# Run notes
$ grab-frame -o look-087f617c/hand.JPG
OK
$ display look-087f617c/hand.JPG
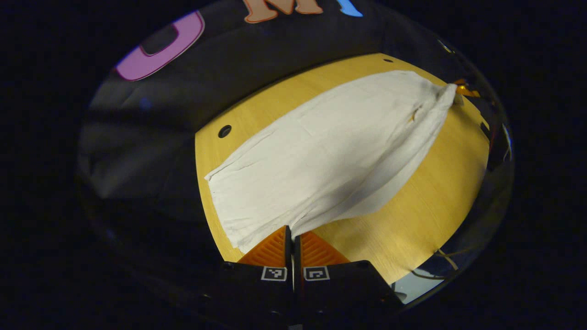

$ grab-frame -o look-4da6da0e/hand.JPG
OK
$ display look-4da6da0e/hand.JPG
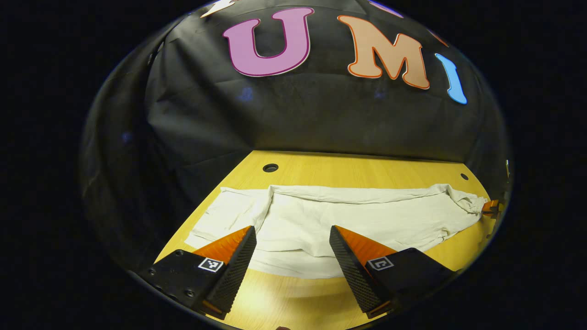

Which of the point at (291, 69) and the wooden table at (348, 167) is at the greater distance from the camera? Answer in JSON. {"result": "wooden table at (348, 167)"}
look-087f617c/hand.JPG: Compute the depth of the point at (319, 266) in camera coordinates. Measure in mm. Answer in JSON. {"result_mm": 67}
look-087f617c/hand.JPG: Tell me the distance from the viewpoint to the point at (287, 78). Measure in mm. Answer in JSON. {"result_mm": 408}
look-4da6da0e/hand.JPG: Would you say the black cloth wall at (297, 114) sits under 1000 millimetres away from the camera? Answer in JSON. {"result": true}
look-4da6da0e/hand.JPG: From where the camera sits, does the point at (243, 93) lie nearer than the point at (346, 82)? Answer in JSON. {"result": false}
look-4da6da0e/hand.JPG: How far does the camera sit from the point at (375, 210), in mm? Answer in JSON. {"result_mm": 300}
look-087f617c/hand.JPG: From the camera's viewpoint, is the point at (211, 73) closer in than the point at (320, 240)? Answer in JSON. {"result": false}
